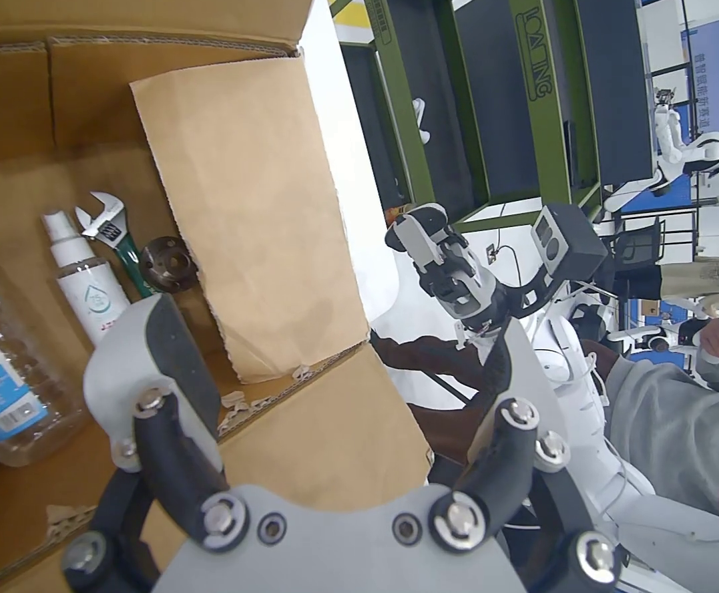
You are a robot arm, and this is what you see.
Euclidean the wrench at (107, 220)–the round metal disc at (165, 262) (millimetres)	60
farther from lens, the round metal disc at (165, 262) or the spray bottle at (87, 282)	round metal disc
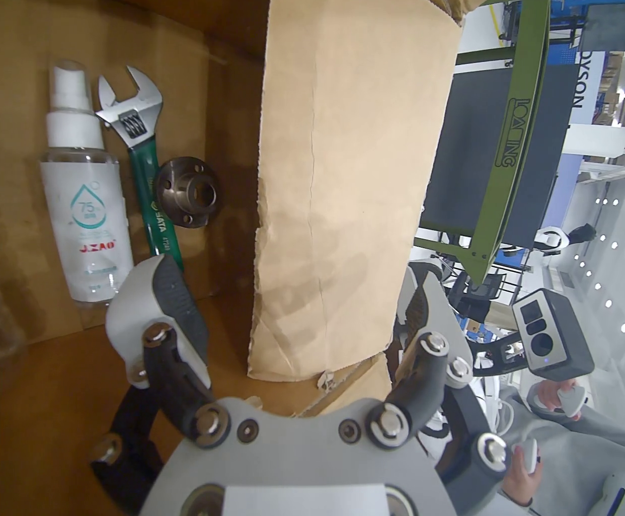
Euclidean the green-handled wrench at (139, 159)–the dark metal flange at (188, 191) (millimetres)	38
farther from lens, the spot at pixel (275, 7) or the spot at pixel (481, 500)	spot at pixel (275, 7)
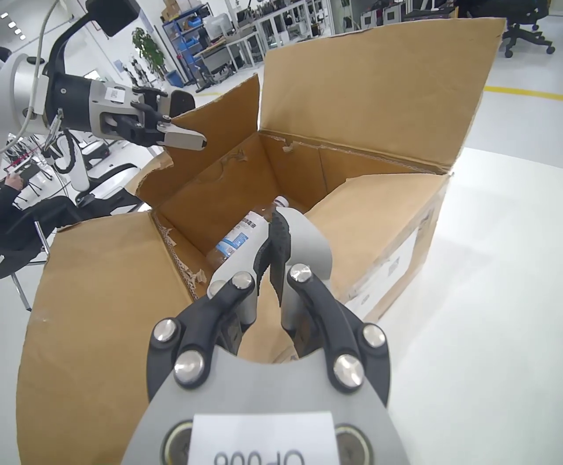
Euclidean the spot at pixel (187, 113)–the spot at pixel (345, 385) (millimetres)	331
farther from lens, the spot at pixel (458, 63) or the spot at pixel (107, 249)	spot at pixel (107, 249)
